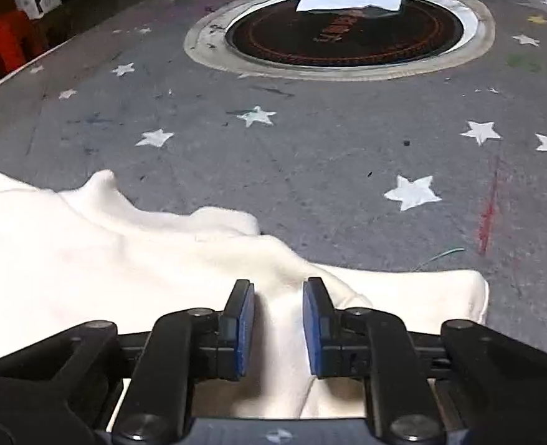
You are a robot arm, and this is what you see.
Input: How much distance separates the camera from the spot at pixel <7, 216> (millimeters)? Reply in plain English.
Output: The camera sees the spot at pixel <7, 216> at a depth of 218 millimeters.
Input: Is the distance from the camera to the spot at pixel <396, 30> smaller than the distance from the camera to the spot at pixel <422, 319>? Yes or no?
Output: no
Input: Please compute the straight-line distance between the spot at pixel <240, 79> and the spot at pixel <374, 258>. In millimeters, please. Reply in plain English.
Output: The spot at pixel <240, 79> and the spot at pixel <374, 258> are 212 millimeters apart.
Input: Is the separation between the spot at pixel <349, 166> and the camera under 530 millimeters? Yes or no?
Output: yes
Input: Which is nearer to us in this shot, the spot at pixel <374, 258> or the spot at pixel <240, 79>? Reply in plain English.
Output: Between the spot at pixel <374, 258> and the spot at pixel <240, 79>, the one that comes first in depth is the spot at pixel <374, 258>.
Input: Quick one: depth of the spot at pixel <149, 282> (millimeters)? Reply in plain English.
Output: Relative to the camera, the spot at pixel <149, 282> sits at a depth of 171 millimeters.
